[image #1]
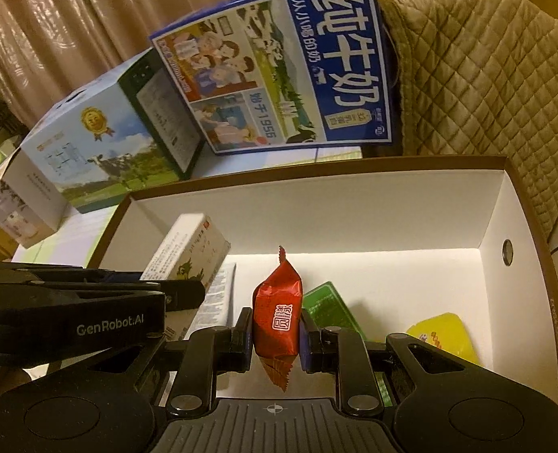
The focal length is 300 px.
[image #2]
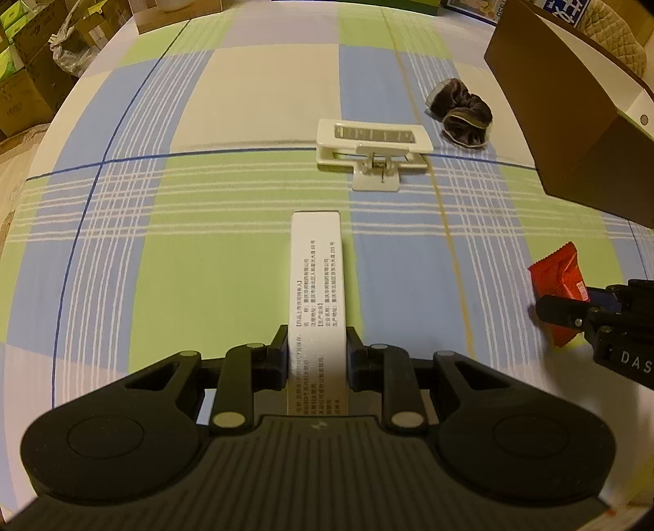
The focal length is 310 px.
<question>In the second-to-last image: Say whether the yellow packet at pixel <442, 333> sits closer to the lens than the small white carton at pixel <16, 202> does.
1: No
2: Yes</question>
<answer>2</answer>
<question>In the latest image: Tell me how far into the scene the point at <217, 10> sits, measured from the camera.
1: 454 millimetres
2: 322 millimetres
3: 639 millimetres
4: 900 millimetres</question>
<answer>2</answer>
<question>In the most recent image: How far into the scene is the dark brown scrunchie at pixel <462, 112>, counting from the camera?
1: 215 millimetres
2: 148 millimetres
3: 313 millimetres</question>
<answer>1</answer>
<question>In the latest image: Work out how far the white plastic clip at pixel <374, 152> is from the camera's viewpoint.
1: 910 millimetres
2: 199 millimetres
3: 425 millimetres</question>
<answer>2</answer>
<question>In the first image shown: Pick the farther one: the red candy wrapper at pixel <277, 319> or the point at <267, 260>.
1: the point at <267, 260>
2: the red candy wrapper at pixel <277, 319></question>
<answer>1</answer>
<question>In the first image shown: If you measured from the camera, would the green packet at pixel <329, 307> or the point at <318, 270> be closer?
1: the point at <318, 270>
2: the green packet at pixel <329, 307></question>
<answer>2</answer>
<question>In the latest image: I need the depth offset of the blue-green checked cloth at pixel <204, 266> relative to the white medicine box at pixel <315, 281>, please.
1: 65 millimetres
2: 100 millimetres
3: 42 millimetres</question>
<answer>3</answer>
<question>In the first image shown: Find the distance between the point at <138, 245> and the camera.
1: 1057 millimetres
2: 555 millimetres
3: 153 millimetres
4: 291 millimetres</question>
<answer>4</answer>
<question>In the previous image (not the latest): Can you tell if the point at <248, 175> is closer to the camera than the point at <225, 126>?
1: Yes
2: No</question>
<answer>1</answer>
